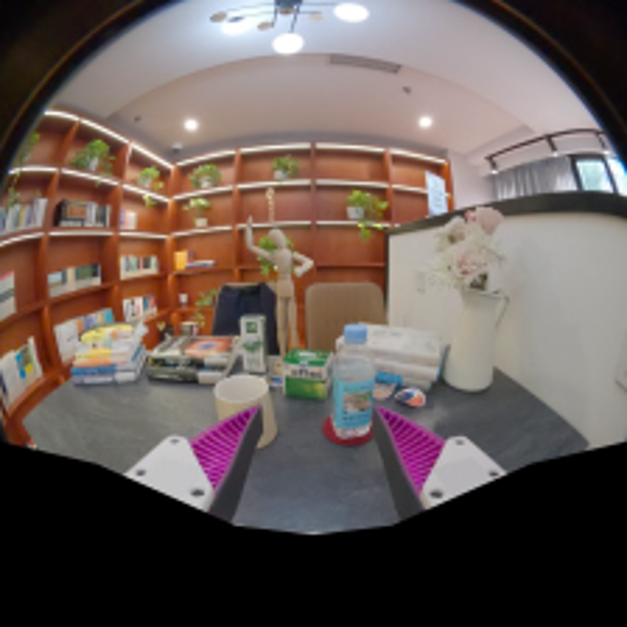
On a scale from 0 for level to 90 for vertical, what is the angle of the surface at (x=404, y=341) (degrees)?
Around 3°.
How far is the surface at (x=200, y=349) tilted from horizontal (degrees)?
Around 2°.
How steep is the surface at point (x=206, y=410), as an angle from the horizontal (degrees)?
Around 0°.
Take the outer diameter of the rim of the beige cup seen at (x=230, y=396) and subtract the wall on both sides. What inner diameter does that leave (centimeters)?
Around 7.3cm.
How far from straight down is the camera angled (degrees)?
Around 76°.
